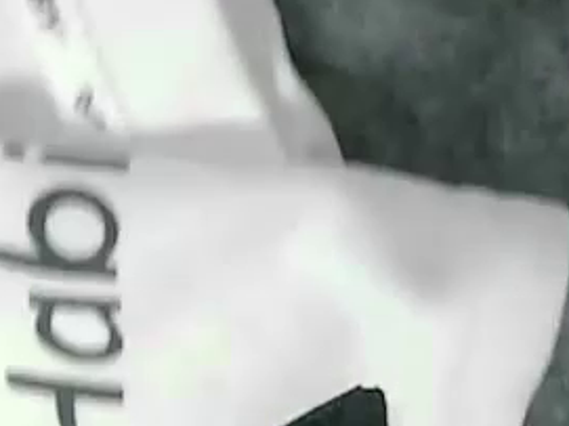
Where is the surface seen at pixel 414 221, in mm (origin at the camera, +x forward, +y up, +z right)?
(145, -1, 20)

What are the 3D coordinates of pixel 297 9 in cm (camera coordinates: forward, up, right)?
(15.0, 3.1, 0.2)

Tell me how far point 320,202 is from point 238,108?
0.059 feet

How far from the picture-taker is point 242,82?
14.0 centimetres

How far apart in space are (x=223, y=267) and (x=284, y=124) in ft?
0.078

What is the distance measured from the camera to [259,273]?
0.149 m

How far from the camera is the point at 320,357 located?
0.503 ft

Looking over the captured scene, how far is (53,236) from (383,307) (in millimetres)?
50

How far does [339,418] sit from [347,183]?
0.037 m

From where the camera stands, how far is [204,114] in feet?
0.469

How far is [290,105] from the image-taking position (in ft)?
0.479

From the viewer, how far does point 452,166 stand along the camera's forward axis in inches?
6.05

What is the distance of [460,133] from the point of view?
5.96 inches

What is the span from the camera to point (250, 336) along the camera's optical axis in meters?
0.153

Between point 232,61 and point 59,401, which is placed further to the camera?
point 59,401

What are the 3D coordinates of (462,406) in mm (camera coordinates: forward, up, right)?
(157, -33, 30)

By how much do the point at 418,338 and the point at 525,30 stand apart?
51 mm

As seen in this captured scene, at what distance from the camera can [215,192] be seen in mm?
145

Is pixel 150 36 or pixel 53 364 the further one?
pixel 53 364

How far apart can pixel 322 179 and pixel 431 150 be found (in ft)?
0.069
